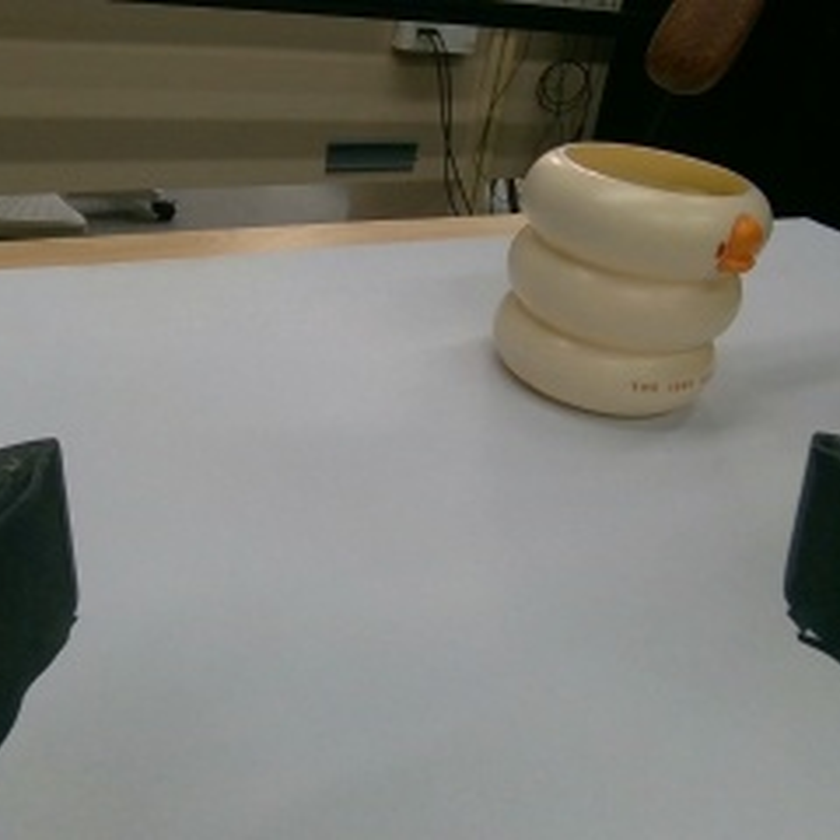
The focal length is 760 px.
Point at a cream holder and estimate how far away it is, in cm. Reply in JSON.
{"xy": [642, 239], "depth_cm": 28.7}
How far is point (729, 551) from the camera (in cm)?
26.8
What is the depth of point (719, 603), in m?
0.245
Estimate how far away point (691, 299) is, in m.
0.301
